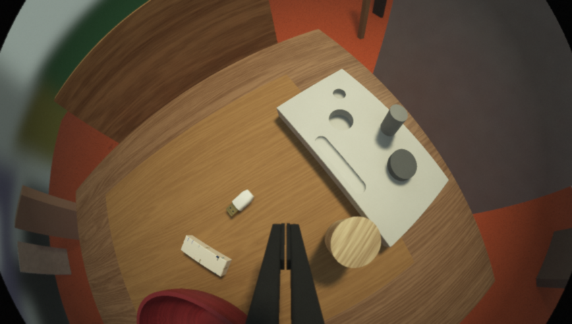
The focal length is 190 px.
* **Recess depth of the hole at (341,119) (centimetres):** 1.3 cm
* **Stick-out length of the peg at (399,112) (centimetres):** 3.5 cm
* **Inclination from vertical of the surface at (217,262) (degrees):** 90 deg
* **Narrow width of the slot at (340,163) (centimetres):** 1.5 cm
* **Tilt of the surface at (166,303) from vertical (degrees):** 24 deg
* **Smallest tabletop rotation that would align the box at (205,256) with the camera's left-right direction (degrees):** 23 deg
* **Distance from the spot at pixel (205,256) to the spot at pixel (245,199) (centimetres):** 8.5 cm
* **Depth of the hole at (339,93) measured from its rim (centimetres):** 0.7 cm
